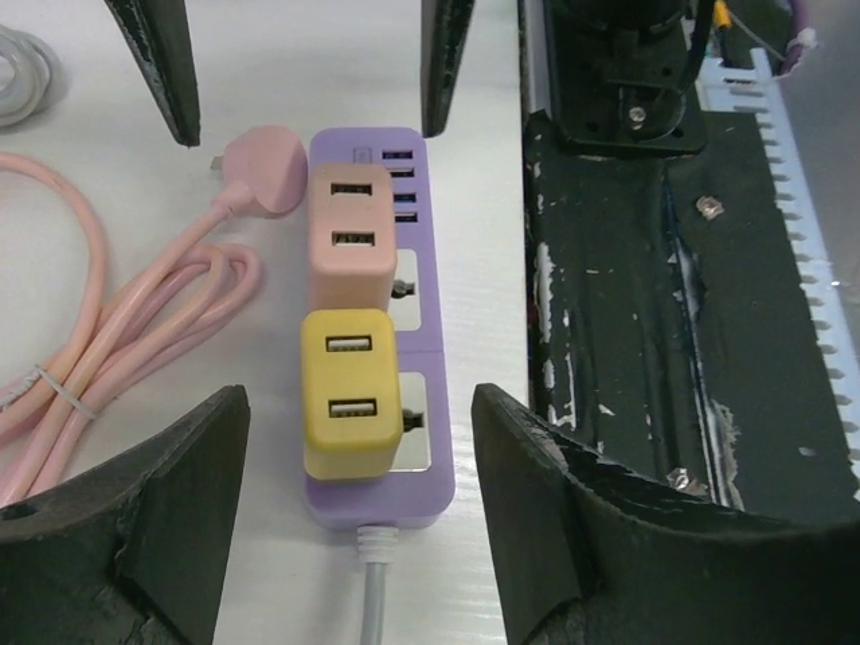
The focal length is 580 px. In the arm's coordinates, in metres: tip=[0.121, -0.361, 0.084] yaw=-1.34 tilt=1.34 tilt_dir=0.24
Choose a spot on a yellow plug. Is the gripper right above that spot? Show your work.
Yellow plug: at (352, 403)
Where the gripper would land: (360, 397)
Error right in the image ≈ -0.002 m
Error up in the image ≈ -0.001 m
Image right, in the arm's axes = (cos(yaw), sin(yaw)) = (cos(-1.34), sin(-1.34)) = (0.229, -0.973)
Image up, in the arm's axes = (-sin(yaw), cos(yaw)) = (0.973, 0.229)
Move = error right · image right + error up · image up = -0.002 · (0.229, -0.973) + (-0.001) · (0.973, 0.229) = (-0.001, 0.002) m
Target = tip + move = (0.121, -0.361) + (-0.001, 0.002) = (0.120, -0.359) m
Length of the move = √((-0.001)² + 0.002²) = 0.002 m
Lined up (within 0.02 m)? 0.002 < 0.02, so yes
